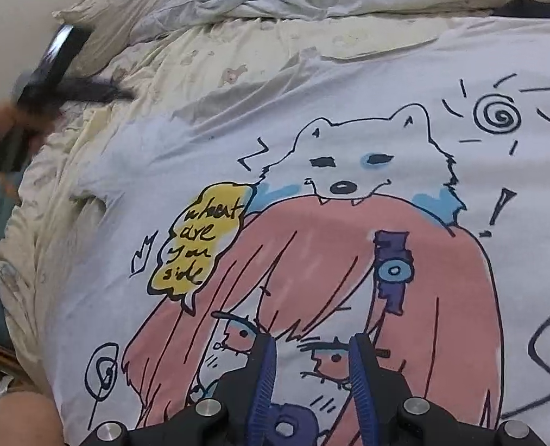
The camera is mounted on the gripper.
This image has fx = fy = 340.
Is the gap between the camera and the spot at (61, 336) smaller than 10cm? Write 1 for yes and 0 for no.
0
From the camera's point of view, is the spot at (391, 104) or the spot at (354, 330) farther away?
The spot at (391, 104) is deeper.
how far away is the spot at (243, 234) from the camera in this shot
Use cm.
Around 26.9cm.
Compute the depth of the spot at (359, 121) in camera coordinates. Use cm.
Close to 29.3cm.
